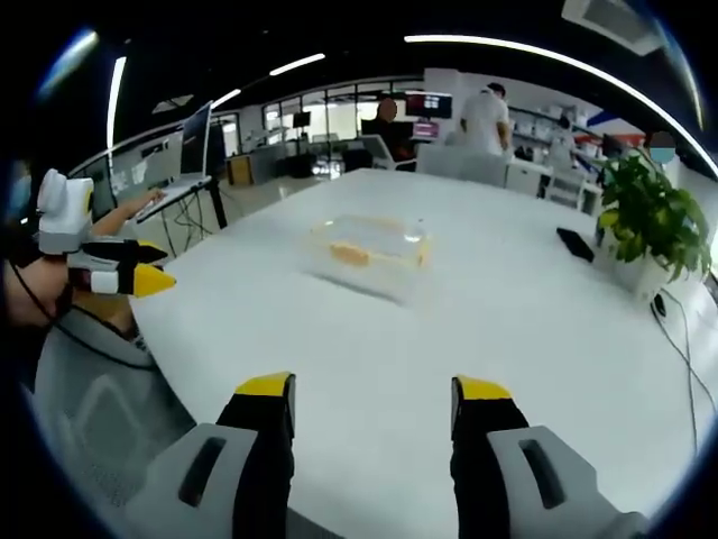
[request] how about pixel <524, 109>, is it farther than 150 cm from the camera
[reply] yes
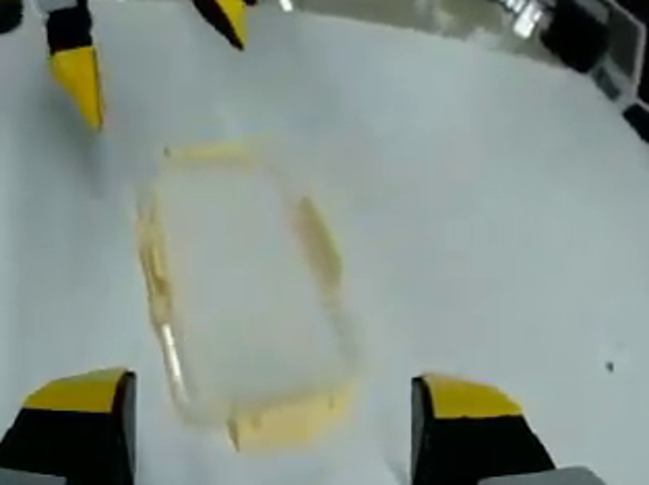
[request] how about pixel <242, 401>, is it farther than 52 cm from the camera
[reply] no
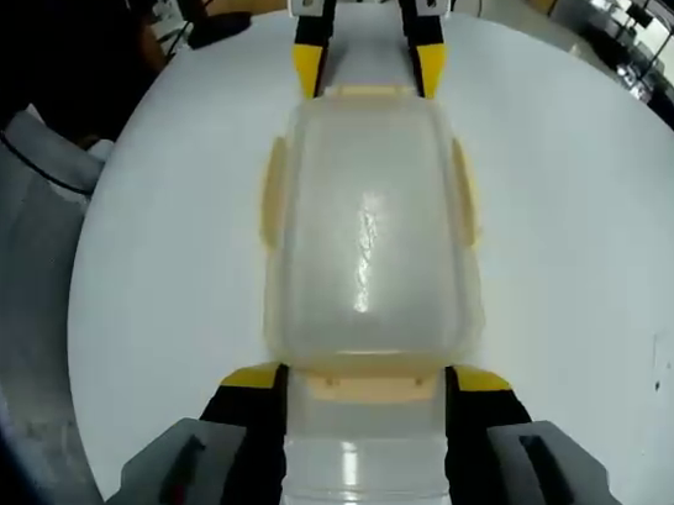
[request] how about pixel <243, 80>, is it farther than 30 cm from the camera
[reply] no
